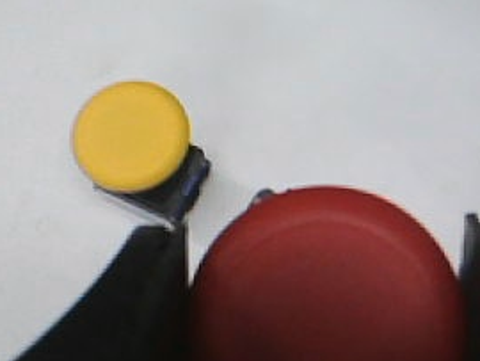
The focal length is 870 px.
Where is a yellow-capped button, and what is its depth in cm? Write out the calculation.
Position in the image: (132, 128)
Edges: (73, 136), (189, 136)
Size in pixels = 189 - 73 = 116 px
Actual size ~ 3.7 cm
Depth = focal length * actual size / size in pixels = 870 * 3.7 / 116 = 27.8 cm
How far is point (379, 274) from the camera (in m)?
0.110
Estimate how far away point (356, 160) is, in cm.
36.2
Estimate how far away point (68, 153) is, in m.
0.357
